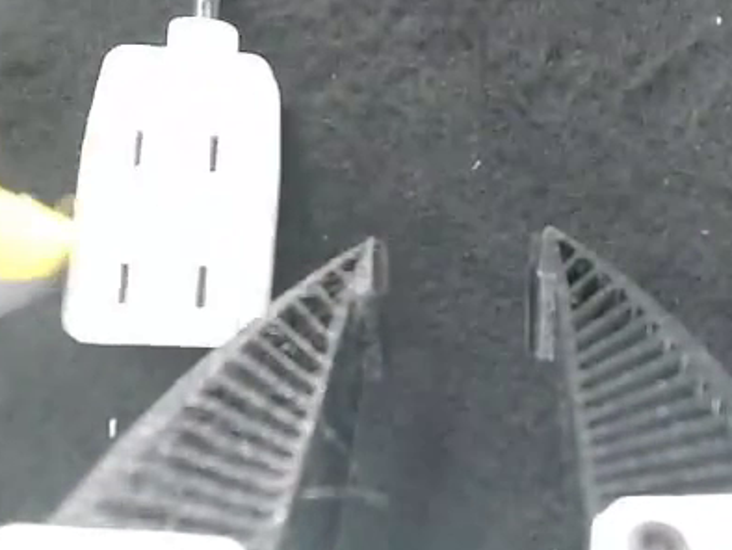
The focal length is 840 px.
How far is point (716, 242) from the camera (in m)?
0.149
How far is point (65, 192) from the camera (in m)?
0.158
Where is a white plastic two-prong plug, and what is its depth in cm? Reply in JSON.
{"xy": [177, 179], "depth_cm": 13.7}
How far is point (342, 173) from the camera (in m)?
0.156
